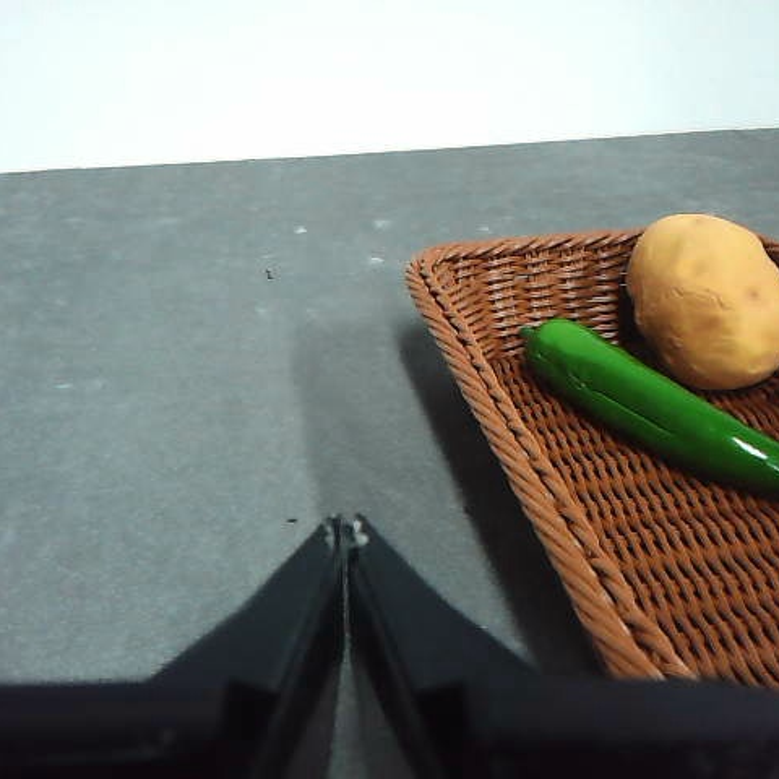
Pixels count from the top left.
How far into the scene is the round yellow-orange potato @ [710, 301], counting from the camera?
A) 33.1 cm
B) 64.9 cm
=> A)
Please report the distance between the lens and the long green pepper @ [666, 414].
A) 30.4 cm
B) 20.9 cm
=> A)
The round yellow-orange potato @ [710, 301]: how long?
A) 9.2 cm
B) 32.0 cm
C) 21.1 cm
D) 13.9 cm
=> A)
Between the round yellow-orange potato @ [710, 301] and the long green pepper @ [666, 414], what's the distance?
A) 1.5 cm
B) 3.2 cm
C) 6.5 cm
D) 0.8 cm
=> C)
